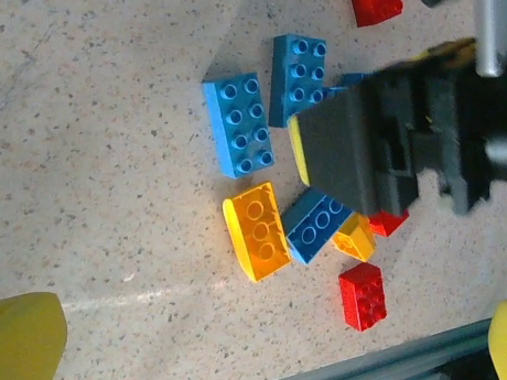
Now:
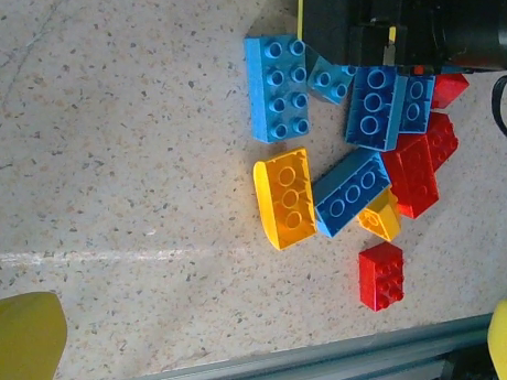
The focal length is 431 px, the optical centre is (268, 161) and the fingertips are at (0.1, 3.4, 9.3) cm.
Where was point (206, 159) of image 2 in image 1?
[176, 201]
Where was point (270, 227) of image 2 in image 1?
[244, 261]
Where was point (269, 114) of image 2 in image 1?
[232, 150]
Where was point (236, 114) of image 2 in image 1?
[201, 156]
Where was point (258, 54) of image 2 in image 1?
[215, 97]
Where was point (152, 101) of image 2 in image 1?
[118, 153]
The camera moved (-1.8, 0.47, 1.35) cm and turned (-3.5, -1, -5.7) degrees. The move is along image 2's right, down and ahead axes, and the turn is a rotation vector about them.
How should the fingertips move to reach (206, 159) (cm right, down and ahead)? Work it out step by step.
In image 1: (176, 201)
Lens distortion: small
Without the rotation = (176, 201) rotated by (3.5, 1, 5.7) degrees = (182, 166)
Parallax in x = 182 - 206 = -24 px
Pixels from centre = 182 - 268 = -86 px
Depth = (focal length * move right - pixels from centre * move ahead) / parallax = (431 * (-1.8) - (-86) * 1.35) / (-24) = (-775.8 - (-116.1)) / (-24) = -659.7 / (-24) = 27.5 cm
Right of the camera = (x - centre x) * depth / focal length = (206 - 268) * 27.5 / 431 = -4.0 cm
Down from the camera = (y - centre y) * depth / focal length = (159 - 161) * 27.5 / 431 = -0.1 cm
From the fingertips = (right, down, depth) - fingertips = (-4.0, -0.1, 27.5) - (0.1, 3.4, 9.3) = (-4.1, -3.5, 18.2) cm
Between the fingers? no
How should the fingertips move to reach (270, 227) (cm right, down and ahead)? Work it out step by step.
In image 1: (244, 261)
Lens distortion: small
Without the rotation = (244, 261) rotated by (3.5, 1, 5.7) degrees = (243, 231)
Parallax in x = 243 - 270 = -27 px
Pixels from centre = 243 - 268 = -25 px
Depth = (focal length * move right - pixels from centre * move ahead) / parallax = (431 * (-1.8) - (-25) * 1.35) / (-27) = (-775.8 - (-33.75)) / (-27) = -742.05 / (-27) = 27.5 cm
Right of the camera = (x - centre x) * depth / focal length = (270 - 268) * 27.5 / 431 = 0.1 cm
Down from the camera = (y - centre y) * depth / focal length = (227 - 161) * 27.5 / 431 = 4.2 cm
From the fingertips = (right, down, depth) - fingertips = (0.1, 4.2, 27.5) - (0.1, 3.4, 9.3) = (0.0, 0.8, 18.2) cm
Between the fingers? no
